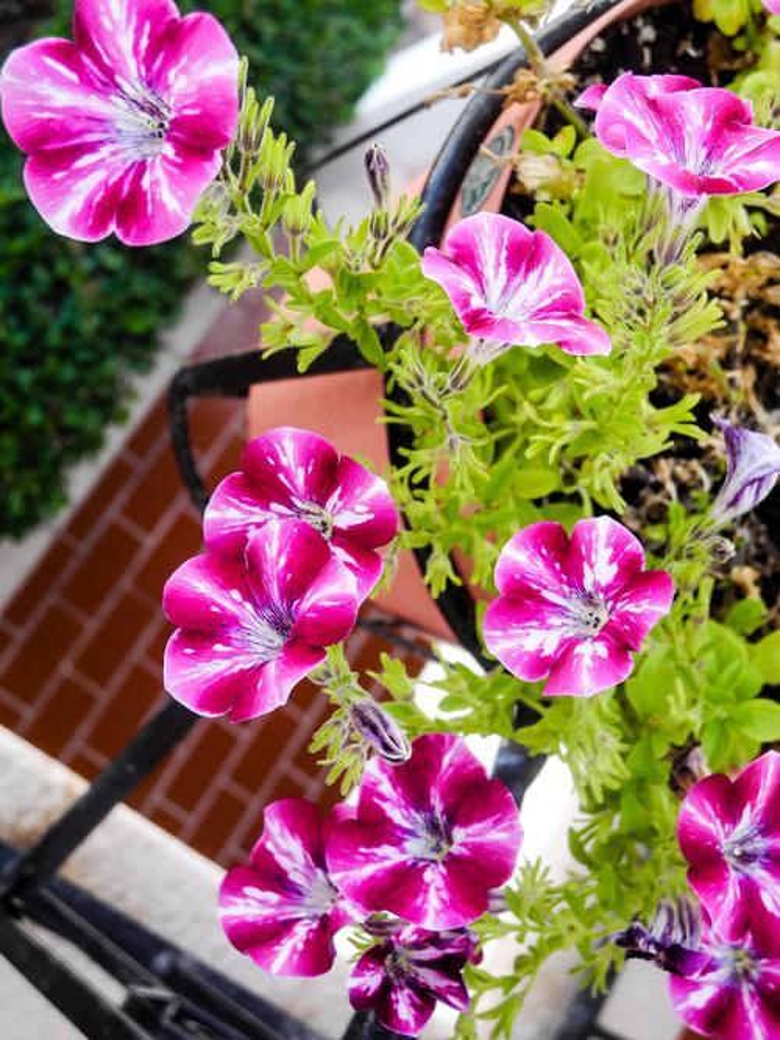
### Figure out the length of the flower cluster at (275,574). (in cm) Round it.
close to 9 centimeters

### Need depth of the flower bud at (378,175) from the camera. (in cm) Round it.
Estimated at 54 centimeters.

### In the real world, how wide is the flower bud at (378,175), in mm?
It measures about 8 millimeters.

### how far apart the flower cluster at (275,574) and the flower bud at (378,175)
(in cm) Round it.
Somewhere around 14 centimeters.

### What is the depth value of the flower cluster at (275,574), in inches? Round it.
About 20 inches from the camera.

